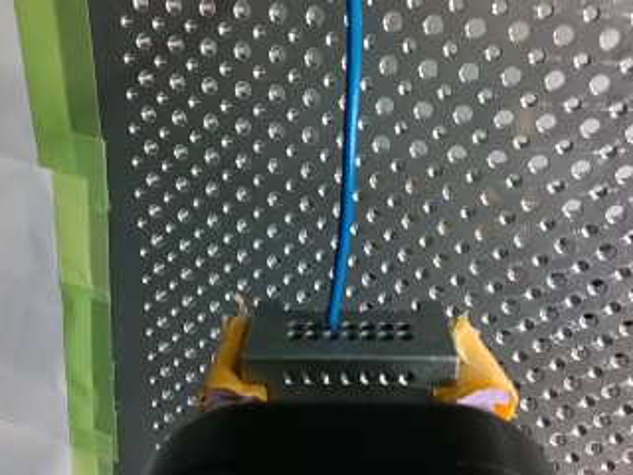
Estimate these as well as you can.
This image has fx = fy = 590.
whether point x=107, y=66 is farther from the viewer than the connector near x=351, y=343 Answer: yep
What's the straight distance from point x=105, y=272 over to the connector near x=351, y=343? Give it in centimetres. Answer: It comes to 32.7 centimetres.
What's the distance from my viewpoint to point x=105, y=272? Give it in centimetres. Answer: It's about 40.9 centimetres away.
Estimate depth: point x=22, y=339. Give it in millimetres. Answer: Estimated at 467 millimetres.
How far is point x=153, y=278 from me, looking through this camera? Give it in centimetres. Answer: Around 39.8 centimetres.
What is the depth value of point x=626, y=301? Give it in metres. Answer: That's 0.303 metres.
